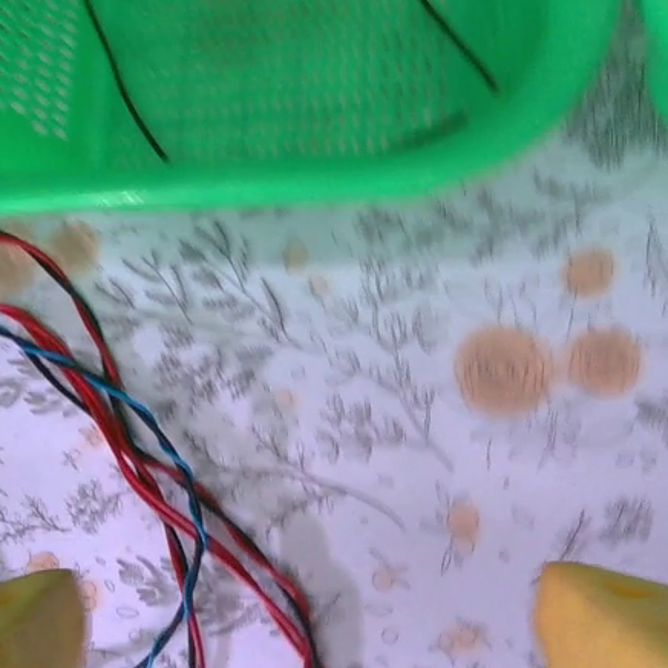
Vertical misalignment, gripper frame, to the green basket at <273, 100>: how much and which way? Use cm. Number only. Positive means down. Answer: -6.7
Do we move right or left to line up with the green basket at <273, 100>? Answer: left
How far to go forward till I'm level with the green basket at <273, 100>? Use cm. Number only. Answer: 25.1
